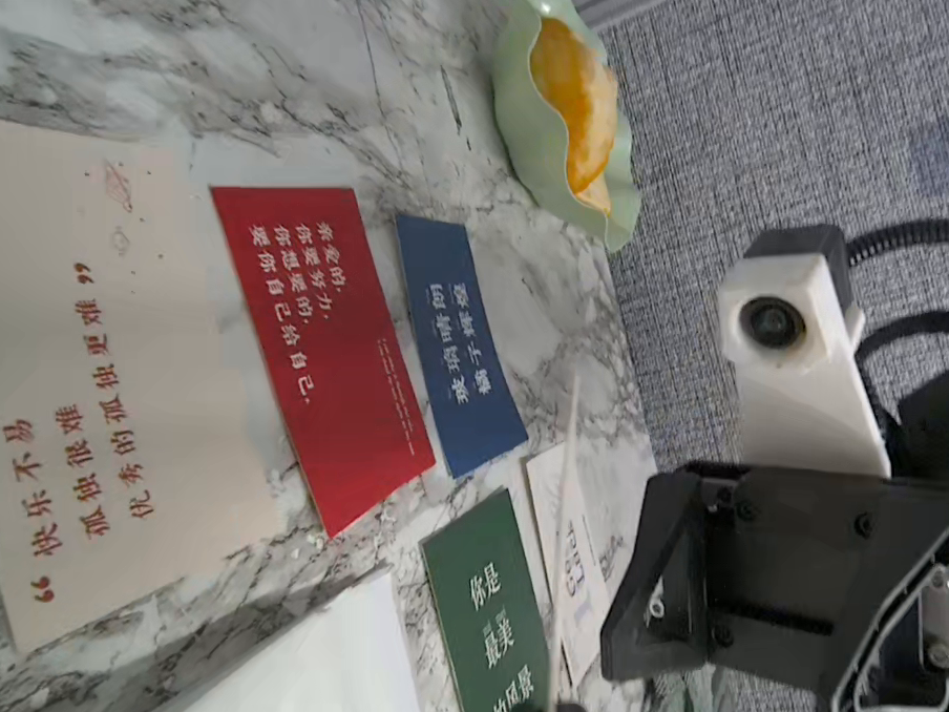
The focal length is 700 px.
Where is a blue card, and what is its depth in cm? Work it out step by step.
Pixel: (478, 415)
Endpoints: (417, 218), (490, 460)
Size in pixels = sqrt((490 - 417)^2 + (460 - 218)^2) = 253 px
Real size: about 14.1 cm
Depth = focal length * real size / size in pixels = 700 * 14.1 / 253 = 39.0 cm
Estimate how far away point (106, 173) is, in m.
0.235
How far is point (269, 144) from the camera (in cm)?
31.2
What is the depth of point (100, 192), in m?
0.232
